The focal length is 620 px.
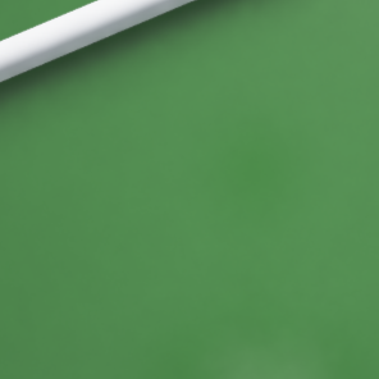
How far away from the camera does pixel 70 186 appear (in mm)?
153

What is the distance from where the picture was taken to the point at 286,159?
0.484 feet

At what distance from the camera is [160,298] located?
152 mm

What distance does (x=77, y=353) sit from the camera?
154mm

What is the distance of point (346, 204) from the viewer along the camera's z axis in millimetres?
146

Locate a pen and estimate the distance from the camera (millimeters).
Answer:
(103, 18), 143 millimeters

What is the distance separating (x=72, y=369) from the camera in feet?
0.507
